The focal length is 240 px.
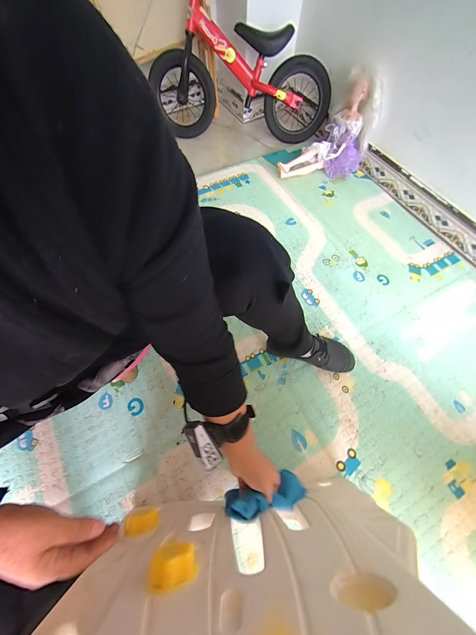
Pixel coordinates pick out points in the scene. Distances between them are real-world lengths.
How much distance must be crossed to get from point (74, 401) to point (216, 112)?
1.434 m

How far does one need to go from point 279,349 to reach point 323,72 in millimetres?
1199

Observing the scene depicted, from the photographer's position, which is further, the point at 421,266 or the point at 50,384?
the point at 421,266

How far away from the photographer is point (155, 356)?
0.690 metres

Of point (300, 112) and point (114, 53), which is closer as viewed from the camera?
point (114, 53)

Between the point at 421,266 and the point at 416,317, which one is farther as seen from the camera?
the point at 421,266

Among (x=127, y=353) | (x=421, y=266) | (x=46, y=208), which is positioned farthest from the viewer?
(x=421, y=266)

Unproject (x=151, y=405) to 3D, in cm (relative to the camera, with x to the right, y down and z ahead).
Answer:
(-23.0, 23.2, 64.1)

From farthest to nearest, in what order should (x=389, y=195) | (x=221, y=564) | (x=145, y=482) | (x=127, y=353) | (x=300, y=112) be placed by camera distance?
1. (x=300, y=112)
2. (x=389, y=195)
3. (x=145, y=482)
4. (x=127, y=353)
5. (x=221, y=564)

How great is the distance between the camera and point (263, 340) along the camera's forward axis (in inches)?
28.37

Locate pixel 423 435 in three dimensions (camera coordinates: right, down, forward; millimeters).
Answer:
(476, 304, 621)

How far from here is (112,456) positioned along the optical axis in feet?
1.940

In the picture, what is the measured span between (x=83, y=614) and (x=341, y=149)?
137.4 cm

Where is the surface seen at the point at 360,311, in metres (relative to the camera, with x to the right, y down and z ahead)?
(0.392, -0.021, 0.775)

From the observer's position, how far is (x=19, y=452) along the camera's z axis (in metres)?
0.589

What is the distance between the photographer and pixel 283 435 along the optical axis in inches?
24.35

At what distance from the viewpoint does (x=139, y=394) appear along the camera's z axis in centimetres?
65.2

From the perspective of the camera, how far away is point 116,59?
116mm

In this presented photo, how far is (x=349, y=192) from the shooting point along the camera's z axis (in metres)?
1.006

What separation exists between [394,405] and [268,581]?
575mm

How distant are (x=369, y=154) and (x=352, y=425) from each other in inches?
42.81

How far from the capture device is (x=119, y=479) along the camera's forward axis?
572mm

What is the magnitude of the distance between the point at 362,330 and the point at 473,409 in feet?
1.110
